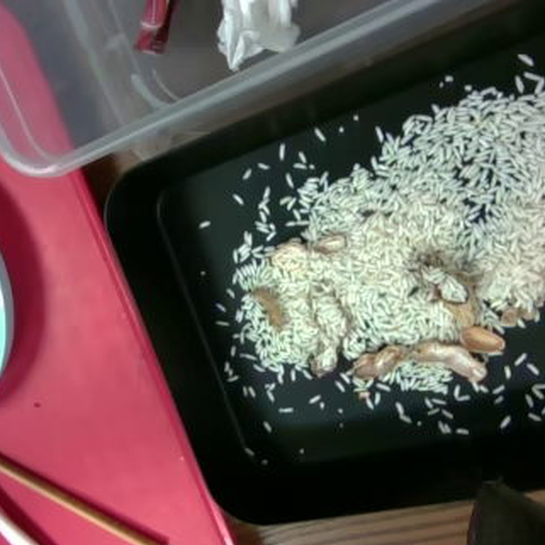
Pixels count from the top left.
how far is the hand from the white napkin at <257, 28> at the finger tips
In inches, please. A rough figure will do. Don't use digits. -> eight inches
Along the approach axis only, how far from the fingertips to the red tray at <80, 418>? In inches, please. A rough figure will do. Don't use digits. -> eight inches
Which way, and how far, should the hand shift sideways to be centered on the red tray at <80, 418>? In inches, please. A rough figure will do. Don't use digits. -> left: three inches
